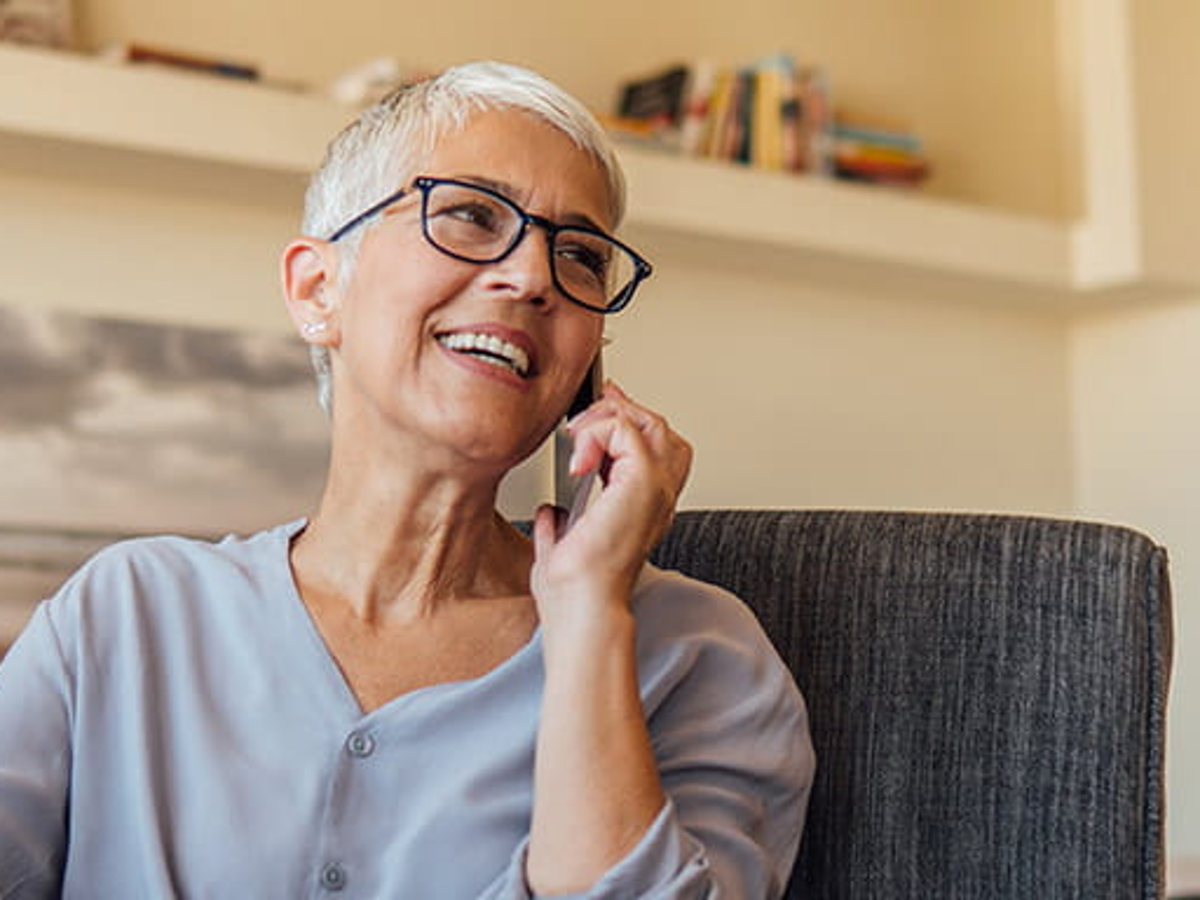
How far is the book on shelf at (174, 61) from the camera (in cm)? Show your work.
Edges: (109, 51), (262, 74)
True size: about 29.5 cm
Size in pixels = sqrt((262 - 109)^2 + (74 - 51)^2) = 155 px
Focal length: about 2030 px
Distance = focal length * true size / size in pixels = 2030 * 29.5 / 155 = 386.4 cm
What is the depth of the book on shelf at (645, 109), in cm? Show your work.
Edges: (612, 104), (689, 104)
True size: about 17.2 cm
Size in pixels = 689 - 612 = 77 px
Distance = focal length * true size / size in pixels = 2030 * 17.2 / 77 = 453.5 cm
